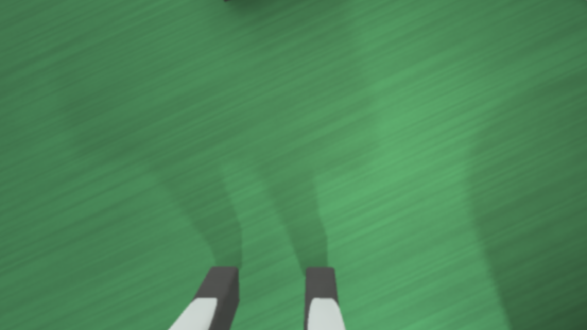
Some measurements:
nearest to tool tip (the surface at (81, 258) vs the surface at (251, 13)) = surface at (81, 258)
EE-frame delta to the surface at (380, 200) (inches; positive means right and up and forward) = [1.2, 0.7, 0.5]
